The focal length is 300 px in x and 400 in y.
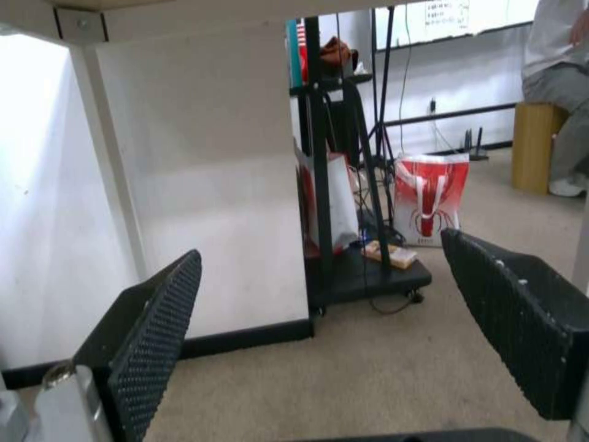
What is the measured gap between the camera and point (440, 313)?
0.935 m

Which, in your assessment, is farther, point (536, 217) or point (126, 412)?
point (536, 217)

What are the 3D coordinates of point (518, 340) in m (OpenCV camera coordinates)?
(0.059, 0.023, 0.078)

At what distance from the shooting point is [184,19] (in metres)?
0.599

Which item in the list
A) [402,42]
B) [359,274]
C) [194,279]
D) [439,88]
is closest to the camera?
[194,279]

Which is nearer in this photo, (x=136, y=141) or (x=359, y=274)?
(x=136, y=141)

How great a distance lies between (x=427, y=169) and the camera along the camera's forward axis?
4.172 ft

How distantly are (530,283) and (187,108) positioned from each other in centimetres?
78.0

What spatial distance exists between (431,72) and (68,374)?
3.141m

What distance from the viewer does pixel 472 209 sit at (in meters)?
1.662

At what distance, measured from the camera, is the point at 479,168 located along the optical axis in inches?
94.68

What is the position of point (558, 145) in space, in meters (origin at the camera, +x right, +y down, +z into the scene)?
(1.415, -0.326, 1.595)

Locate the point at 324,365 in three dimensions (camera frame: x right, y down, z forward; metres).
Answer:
(0.077, 0.282, 0.806)

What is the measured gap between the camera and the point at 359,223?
4.546 ft

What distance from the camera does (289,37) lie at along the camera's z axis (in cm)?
87.7

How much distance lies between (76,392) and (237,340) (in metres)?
0.877

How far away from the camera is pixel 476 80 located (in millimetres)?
2750

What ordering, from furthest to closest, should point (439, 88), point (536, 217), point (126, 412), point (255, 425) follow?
point (439, 88)
point (536, 217)
point (255, 425)
point (126, 412)

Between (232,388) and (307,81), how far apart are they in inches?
26.90

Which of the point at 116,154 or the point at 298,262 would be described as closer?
the point at 116,154

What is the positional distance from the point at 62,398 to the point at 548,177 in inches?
87.88

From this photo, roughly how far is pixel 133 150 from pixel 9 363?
2.166 ft

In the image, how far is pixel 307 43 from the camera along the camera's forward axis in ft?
2.788
